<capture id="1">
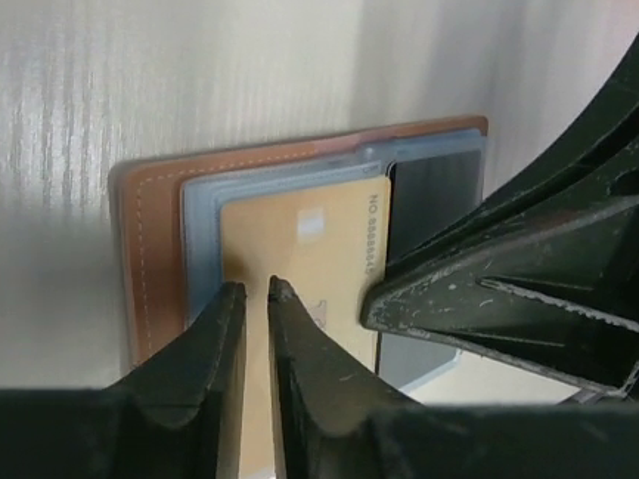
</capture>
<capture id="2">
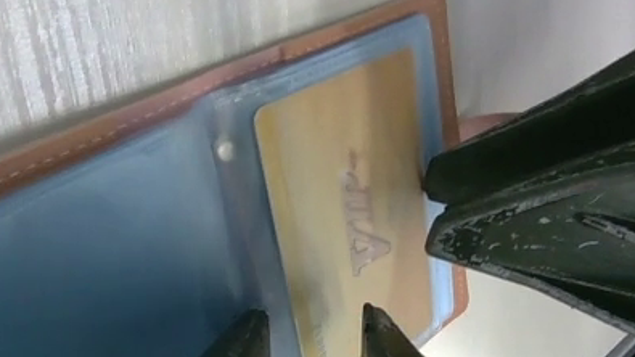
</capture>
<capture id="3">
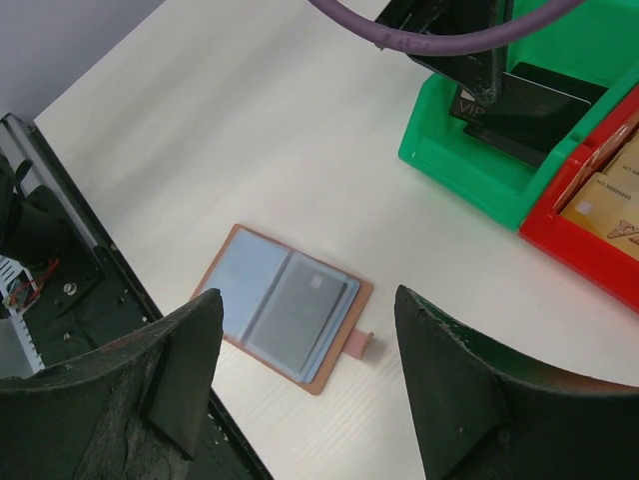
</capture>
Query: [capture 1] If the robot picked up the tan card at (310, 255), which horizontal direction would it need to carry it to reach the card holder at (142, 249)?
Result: left
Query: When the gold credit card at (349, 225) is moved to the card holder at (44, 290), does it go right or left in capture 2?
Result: left
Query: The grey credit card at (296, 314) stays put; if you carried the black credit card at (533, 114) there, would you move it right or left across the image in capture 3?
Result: left
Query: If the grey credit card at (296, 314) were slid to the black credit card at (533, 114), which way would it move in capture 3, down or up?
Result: up
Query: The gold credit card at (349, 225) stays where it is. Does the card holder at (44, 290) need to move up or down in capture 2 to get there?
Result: up
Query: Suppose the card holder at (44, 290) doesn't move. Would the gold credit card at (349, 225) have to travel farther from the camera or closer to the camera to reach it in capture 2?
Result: closer
